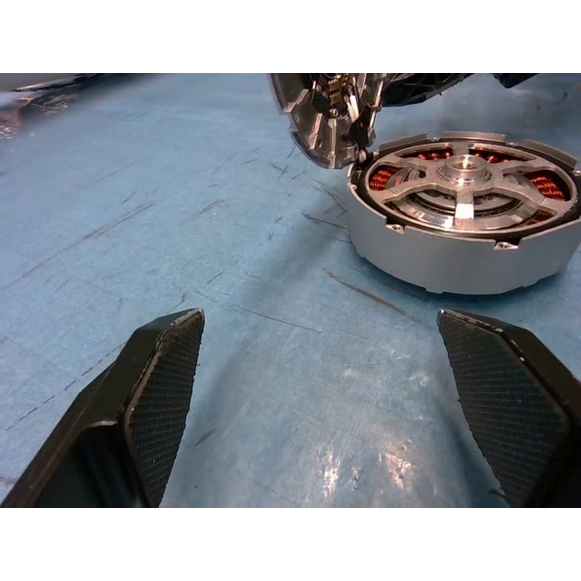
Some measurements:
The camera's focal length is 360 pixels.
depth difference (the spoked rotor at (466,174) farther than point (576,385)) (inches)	3
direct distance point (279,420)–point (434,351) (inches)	2
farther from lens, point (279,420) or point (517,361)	point (279,420)
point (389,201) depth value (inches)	6
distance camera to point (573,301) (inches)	5
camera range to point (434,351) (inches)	5
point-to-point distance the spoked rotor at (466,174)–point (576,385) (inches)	4
